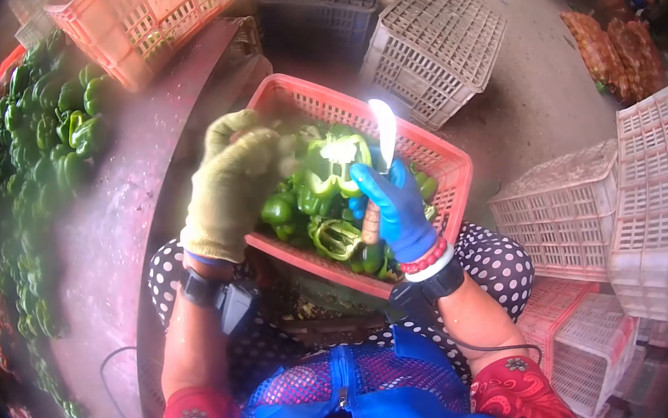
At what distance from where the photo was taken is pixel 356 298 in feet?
2.416

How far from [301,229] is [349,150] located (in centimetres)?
34.5

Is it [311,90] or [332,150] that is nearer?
[332,150]

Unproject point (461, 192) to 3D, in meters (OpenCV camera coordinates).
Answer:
(0.279, -0.035, 0.514)

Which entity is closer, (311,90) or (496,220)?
(311,90)

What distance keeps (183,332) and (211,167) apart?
0.613 ft

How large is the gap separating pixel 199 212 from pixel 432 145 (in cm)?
48.5

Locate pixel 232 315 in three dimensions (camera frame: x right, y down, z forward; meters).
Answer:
(-0.110, 0.114, 0.243)

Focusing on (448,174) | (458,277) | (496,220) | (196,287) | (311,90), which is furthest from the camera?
(496,220)

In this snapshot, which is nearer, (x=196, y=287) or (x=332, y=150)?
(x=196, y=287)

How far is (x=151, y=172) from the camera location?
0.387 m

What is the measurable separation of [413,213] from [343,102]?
35.6cm

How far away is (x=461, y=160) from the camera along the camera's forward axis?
530 mm

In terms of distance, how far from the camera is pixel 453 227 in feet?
1.645

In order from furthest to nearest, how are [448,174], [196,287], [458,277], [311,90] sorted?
[448,174] → [311,90] → [458,277] → [196,287]

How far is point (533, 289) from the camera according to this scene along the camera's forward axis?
76.4 cm

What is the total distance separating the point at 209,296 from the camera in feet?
0.799

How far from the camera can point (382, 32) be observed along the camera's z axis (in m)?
0.549

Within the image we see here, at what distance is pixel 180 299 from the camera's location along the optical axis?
239mm

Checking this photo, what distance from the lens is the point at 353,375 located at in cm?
22.8

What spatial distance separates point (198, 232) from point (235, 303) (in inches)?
3.27

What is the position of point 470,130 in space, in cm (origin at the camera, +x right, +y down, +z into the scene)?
(51.7, -29.6, 84.0)

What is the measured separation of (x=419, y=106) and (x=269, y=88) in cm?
48.9
